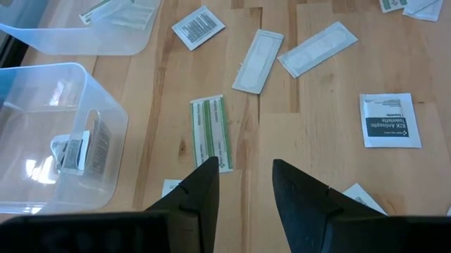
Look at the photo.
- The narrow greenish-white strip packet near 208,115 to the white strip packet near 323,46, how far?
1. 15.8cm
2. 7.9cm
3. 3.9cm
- 1
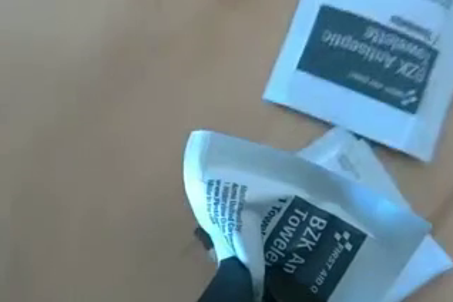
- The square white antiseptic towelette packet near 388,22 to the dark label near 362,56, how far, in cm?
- 1.3cm
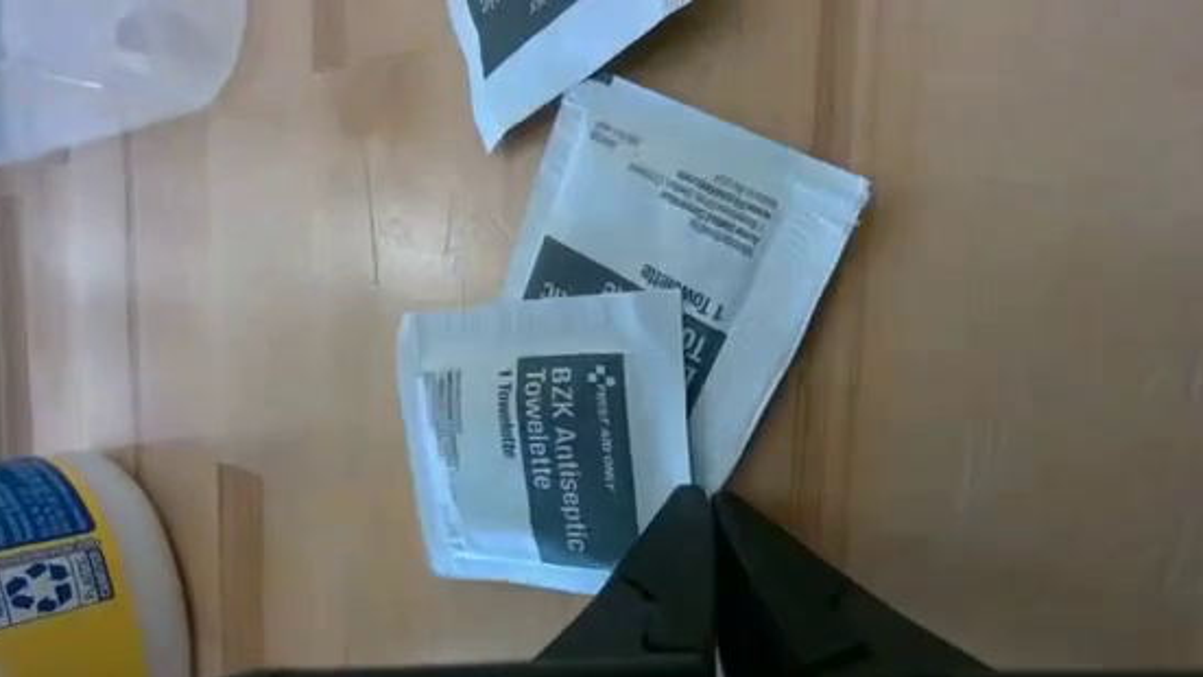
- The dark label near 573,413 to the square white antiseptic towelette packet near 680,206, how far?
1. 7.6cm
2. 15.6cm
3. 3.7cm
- 3
